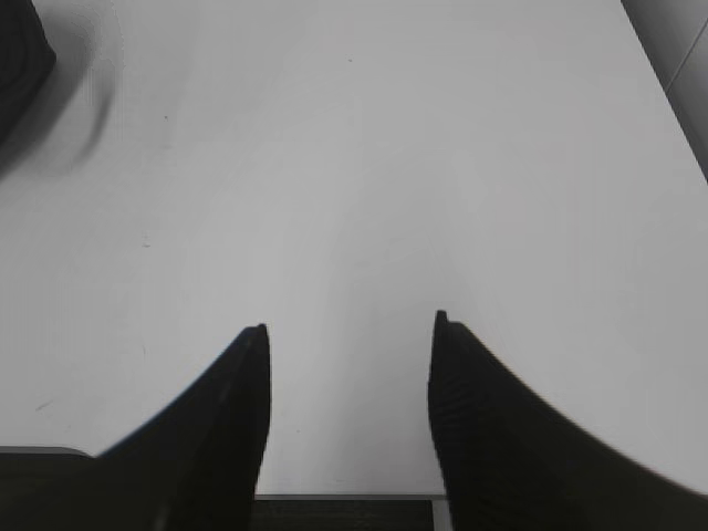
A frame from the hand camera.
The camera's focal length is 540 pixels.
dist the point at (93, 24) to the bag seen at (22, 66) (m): 0.131
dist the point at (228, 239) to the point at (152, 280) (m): 0.060
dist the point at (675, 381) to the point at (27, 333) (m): 0.415
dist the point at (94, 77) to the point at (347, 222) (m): 0.284
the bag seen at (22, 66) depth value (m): 0.438
